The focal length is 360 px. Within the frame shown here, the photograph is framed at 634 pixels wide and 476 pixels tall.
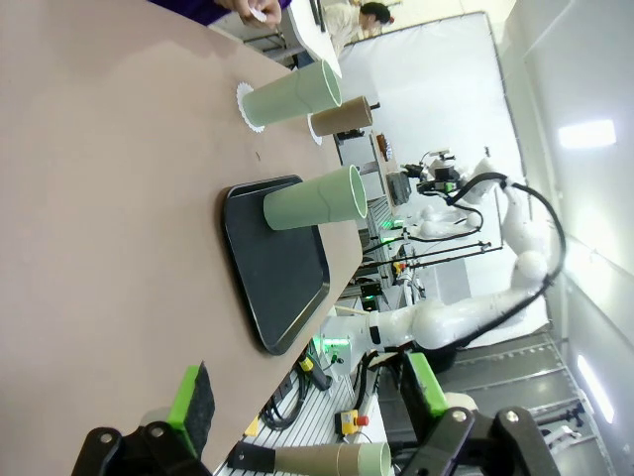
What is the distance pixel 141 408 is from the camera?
287 millimetres

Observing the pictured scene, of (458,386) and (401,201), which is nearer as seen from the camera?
(401,201)

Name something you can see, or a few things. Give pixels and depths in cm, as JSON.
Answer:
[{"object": "cups", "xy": [316, 198], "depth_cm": 54.6}]

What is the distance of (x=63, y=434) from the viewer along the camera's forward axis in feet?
0.668

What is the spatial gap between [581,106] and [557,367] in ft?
9.438

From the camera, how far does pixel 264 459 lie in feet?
2.128

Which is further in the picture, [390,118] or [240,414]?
[390,118]

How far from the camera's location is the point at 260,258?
552 mm

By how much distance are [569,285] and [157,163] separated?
4.426 meters

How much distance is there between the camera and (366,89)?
3271 mm

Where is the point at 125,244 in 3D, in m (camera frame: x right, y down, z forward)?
(-0.185, 0.002, 0.318)

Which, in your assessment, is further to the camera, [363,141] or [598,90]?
[363,141]

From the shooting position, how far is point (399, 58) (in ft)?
10.183

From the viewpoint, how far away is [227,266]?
1.550 feet

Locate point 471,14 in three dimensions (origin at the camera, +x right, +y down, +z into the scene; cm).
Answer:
(154.0, -224.7, 280.8)

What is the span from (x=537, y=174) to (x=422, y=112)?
5.151 ft

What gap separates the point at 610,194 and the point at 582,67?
1.117 m

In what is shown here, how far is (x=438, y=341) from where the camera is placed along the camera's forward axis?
92.5 centimetres
